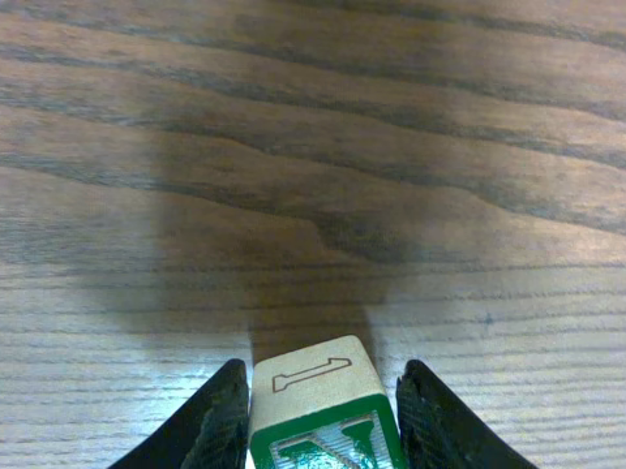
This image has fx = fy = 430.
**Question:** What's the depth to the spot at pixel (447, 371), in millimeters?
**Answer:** Estimated at 119 mm.

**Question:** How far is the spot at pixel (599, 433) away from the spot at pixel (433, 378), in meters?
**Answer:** ~0.087 m

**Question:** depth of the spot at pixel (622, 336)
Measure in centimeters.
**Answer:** Estimated at 12.4 cm.

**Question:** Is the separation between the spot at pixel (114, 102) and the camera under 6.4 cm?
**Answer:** No

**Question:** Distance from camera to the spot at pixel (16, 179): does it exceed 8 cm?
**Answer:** Yes

